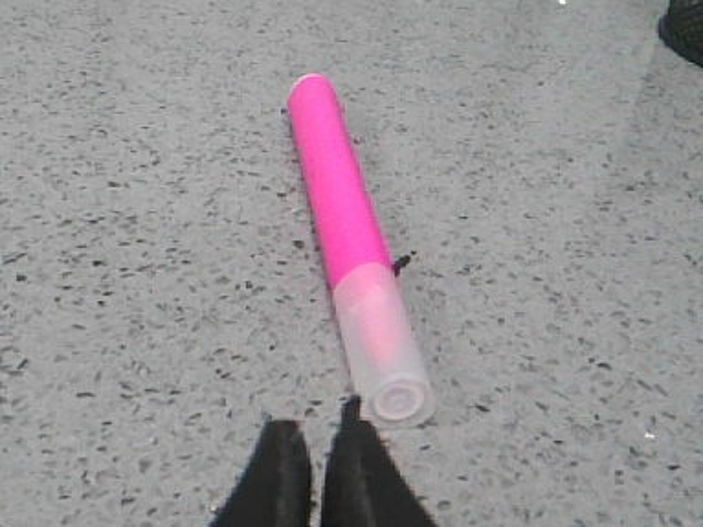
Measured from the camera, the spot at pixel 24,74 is 11in away.
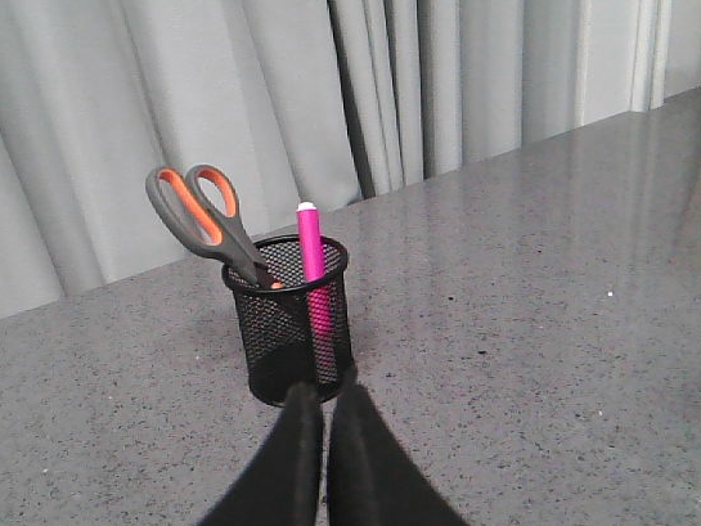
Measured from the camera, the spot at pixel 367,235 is 27in away.
